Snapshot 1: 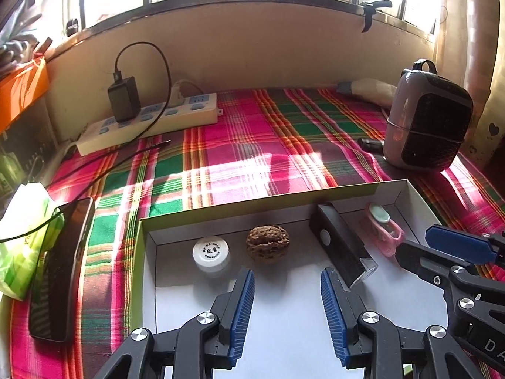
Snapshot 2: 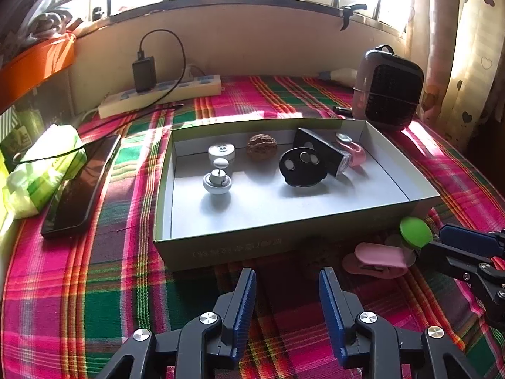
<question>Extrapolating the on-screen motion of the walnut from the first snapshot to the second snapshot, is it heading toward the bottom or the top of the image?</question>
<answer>the top</answer>
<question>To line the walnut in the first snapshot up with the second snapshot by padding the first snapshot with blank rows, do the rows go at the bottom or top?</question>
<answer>bottom</answer>
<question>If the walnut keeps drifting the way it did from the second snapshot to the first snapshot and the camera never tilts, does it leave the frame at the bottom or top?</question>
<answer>bottom</answer>
